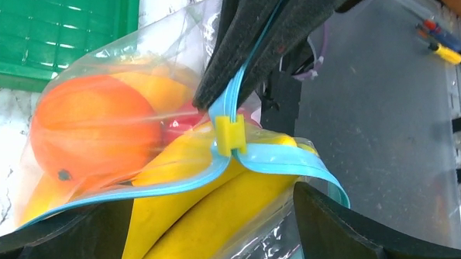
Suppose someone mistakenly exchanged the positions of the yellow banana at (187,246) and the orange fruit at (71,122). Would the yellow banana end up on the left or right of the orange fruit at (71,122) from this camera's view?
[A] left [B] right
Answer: [A] left
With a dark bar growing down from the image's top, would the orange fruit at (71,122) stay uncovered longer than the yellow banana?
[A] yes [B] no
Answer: [B] no
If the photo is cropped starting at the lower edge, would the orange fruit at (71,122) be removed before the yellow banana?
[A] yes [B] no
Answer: [B] no
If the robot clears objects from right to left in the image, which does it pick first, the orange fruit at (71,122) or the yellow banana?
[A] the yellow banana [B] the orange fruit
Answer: [A] the yellow banana
